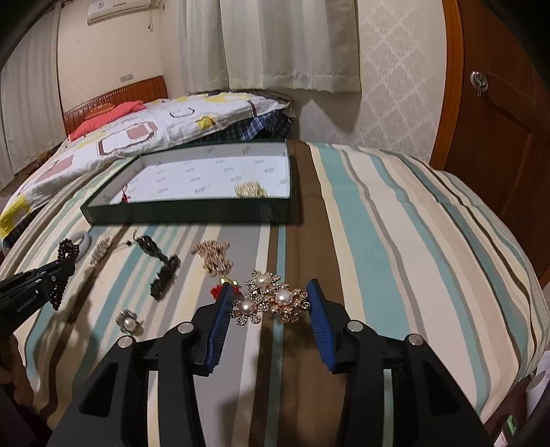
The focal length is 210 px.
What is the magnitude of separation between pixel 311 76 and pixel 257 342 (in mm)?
971

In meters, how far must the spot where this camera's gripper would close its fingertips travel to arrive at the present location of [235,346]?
0.052

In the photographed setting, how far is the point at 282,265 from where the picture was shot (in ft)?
0.637

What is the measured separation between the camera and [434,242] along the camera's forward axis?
0.206 meters

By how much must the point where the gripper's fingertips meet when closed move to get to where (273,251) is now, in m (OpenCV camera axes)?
(0.003, -0.021, 0.079)

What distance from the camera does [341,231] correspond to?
22.5cm

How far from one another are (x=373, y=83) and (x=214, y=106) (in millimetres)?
701

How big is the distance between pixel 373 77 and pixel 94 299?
38.95 inches

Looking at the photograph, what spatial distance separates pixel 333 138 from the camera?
34.66 inches

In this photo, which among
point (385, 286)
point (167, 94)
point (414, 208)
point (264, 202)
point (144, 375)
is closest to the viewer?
point (144, 375)

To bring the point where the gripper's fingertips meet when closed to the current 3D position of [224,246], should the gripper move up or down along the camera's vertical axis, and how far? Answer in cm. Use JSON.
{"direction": "up", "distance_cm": 2.6}

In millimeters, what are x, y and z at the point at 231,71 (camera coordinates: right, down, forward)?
(-228, -1016, 997)

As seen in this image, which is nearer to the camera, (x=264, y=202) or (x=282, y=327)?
(x=282, y=327)

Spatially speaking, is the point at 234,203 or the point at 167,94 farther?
the point at 167,94

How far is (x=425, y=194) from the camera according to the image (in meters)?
0.291

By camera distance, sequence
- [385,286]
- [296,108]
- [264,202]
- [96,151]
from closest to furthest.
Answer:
[385,286]
[264,202]
[96,151]
[296,108]

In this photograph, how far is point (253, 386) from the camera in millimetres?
114

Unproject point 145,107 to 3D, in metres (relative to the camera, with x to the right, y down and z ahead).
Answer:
(-1.276, -1.325, 1.599)

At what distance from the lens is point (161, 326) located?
0.147 m

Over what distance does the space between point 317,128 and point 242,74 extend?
562 millimetres

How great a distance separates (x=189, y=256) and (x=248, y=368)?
0.127 m

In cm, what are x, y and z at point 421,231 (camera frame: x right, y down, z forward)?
(19.8, -0.5, 22.1)

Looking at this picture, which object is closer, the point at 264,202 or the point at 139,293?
the point at 139,293

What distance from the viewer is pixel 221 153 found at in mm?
389

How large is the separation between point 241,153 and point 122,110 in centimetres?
210.6

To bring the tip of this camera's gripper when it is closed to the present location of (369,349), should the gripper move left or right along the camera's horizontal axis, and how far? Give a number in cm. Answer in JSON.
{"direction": "right", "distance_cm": 3.5}

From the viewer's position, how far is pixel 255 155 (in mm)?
388
